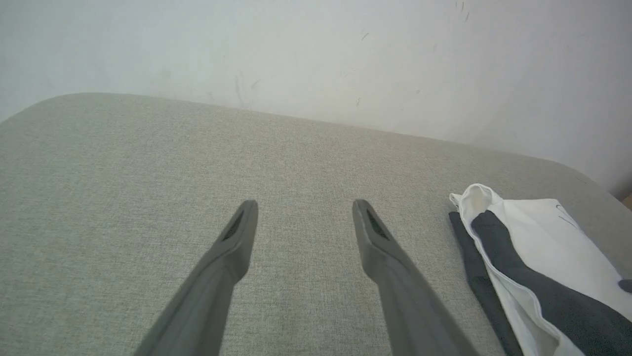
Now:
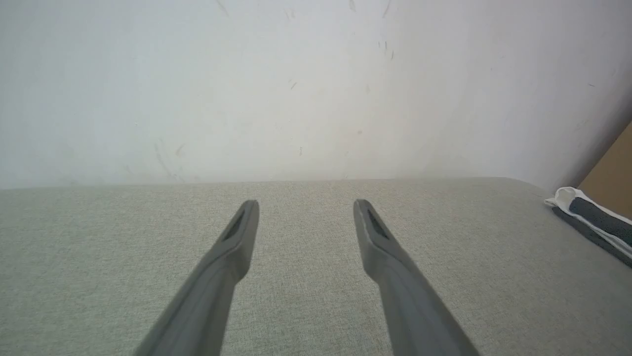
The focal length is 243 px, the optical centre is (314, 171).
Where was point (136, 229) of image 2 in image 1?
[232, 134]
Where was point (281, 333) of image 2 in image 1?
[341, 214]
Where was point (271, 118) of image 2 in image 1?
[338, 66]
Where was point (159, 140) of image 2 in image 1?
[240, 72]
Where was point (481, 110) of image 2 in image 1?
[546, 90]
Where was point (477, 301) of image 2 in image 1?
hidden
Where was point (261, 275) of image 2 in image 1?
[327, 179]
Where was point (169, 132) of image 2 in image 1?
[249, 67]
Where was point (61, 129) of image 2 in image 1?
[164, 51]
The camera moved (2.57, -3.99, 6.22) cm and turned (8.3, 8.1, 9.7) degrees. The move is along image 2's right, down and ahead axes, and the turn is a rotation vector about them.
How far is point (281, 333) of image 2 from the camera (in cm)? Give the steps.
In image 1: (341, 214)
Lens distortion: small
Without the rotation = (341, 214) rotated by (-8.3, -8.1, -9.7) degrees = (317, 248)
Disparity in y = 248 - 333 = -85 px
Pixels from centre = 248 - 171 = 77 px
Depth = (focal length * move down - pixels from centre * move ahead) / disparity = (243 * (-3.99) - 77 * 6.22) / (-85) = (-969.57 - 478.94) / (-85) = -1448.51 / (-85) = 17.0 cm
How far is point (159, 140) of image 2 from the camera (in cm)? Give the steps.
In image 1: (240, 72)
Lens distortion: small
Without the rotation = (240, 72) rotated by (-8.3, -8.1, -9.7) degrees = (192, 123)
Disparity in x = 192 - 159 = 33 px
Pixels from centre = 192 - 314 = -122 px
Depth = (focal length * move right - pixels from centre * move ahead) / disparity = (243 * 2.57 - (-122) * 6.22) / 33 = (624.51 - (-758.84)) / 33 = 1383.35 / 33 = 41.9 cm
